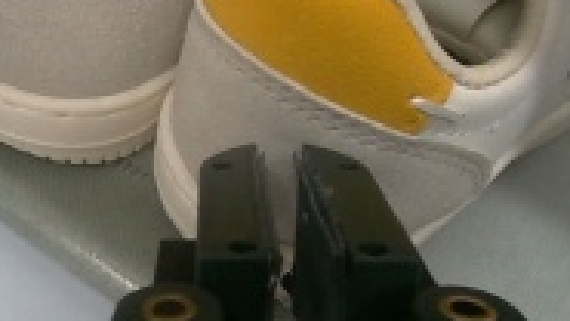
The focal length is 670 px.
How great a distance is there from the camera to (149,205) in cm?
14.2

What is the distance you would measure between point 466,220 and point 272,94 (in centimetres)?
8.6

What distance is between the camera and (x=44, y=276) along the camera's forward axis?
5.30 inches

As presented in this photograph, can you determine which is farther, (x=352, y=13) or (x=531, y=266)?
(x=531, y=266)

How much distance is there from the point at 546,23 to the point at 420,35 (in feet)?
0.076

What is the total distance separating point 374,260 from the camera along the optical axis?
0.076 m

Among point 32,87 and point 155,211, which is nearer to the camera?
point 32,87

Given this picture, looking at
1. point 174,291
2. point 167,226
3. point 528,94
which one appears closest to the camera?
point 174,291

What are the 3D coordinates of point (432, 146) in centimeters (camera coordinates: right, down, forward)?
(2.0, -0.2, 9.3)

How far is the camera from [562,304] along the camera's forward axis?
15.3 centimetres

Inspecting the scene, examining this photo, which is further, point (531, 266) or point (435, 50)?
point (531, 266)

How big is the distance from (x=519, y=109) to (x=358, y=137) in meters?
0.024

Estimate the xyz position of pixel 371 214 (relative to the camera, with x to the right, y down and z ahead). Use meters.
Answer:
(0.010, 0.007, 0.084)

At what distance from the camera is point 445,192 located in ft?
0.332

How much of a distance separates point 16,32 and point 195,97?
3.1 cm

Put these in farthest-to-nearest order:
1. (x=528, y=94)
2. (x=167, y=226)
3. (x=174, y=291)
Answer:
(x=167, y=226) → (x=528, y=94) → (x=174, y=291)

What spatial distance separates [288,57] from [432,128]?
2.1 centimetres

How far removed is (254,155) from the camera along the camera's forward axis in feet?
0.312

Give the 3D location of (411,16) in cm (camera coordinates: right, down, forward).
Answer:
(1.5, -1.7, 8.4)

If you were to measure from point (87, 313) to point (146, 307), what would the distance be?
0.071m

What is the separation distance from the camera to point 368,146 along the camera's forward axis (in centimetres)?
9.2

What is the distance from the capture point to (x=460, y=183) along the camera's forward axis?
3.98 inches

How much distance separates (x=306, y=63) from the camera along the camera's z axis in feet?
0.285
